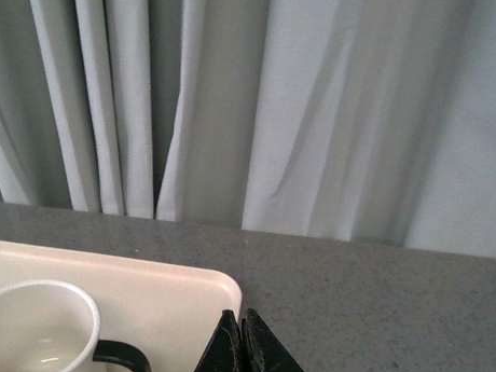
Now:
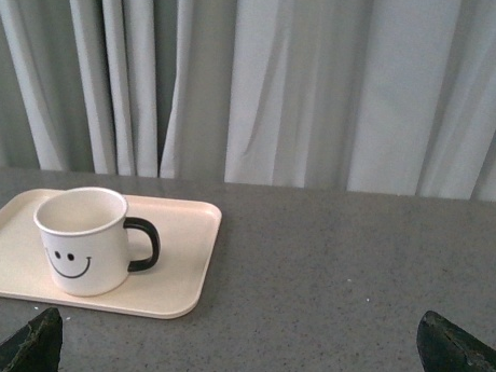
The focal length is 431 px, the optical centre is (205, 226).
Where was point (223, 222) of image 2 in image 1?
[244, 304]
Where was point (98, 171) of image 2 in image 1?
[76, 208]
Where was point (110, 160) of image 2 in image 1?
[91, 194]
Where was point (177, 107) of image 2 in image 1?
[181, 133]
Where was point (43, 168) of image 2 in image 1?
[6, 200]
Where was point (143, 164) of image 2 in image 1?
[135, 202]
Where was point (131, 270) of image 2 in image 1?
out of view
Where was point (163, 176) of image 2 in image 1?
[161, 218]
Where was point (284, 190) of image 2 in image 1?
[322, 243]
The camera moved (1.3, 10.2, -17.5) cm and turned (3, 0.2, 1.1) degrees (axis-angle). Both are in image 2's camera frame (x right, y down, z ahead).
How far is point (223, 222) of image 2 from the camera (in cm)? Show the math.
In image 1: (244, 304)
Lens distortion: small
Corrected for the turn = (244, 304) rotated by (-3, -0.2, -1.1) degrees = (245, 327)
Shift in y = 327 − 222 = 105 px
Pixels from centre = 327 − 226 = 101 px
Depth = (focal length × move down − pixels from centre × move ahead) / shift = (431 × 10.2 − 101 × (-17.5)) / 105 = (4396.2 − (-1767.5)) / 105 = 6163.7 / 105 = 58.7 cm
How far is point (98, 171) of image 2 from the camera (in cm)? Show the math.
In image 1: (76, 208)
Lens distortion: small
Corrected for the turn = (76, 208) rotated by (-3, -0.2, -1.1) degrees = (74, 233)
Shift in y = 233 − 171 = 62 px
Pixels from centre = 233 − 226 = 7 px
Depth = (focal length × move down − pixels from centre × move ahead) / shift = (431 × 10.2 − 7 × (-17.5)) / 62 = (4396.2 − (-122.5)) / 62 = 4518.7 / 62 = 72.9 cm
